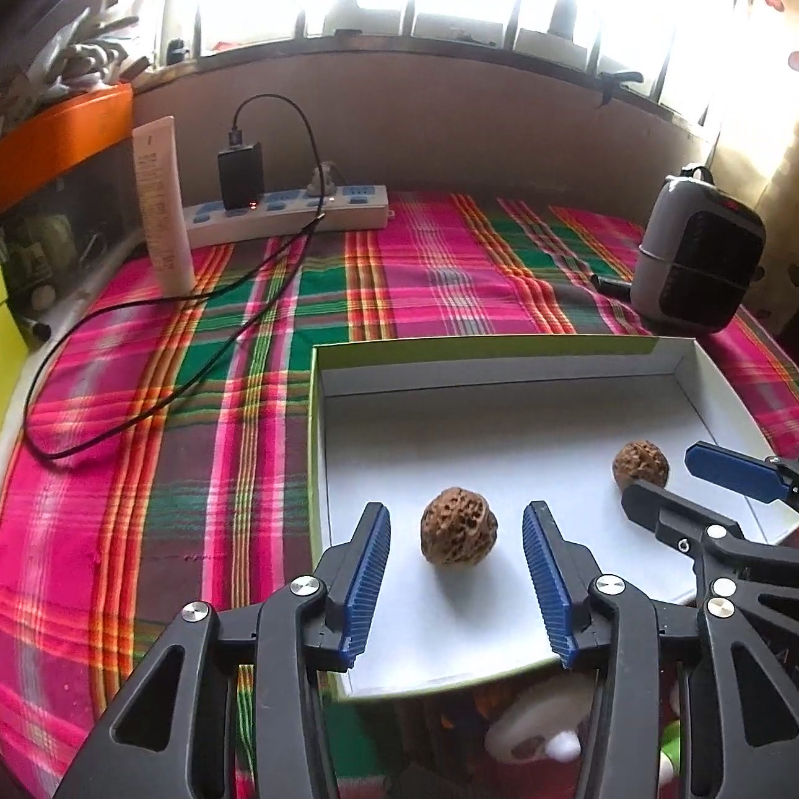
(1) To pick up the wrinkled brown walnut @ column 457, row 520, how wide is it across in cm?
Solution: 2.9
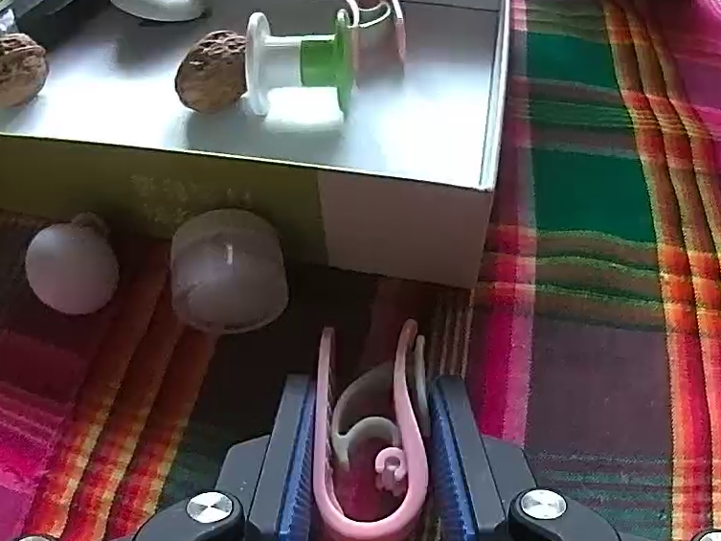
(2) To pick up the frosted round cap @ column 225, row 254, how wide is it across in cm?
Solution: 2.6
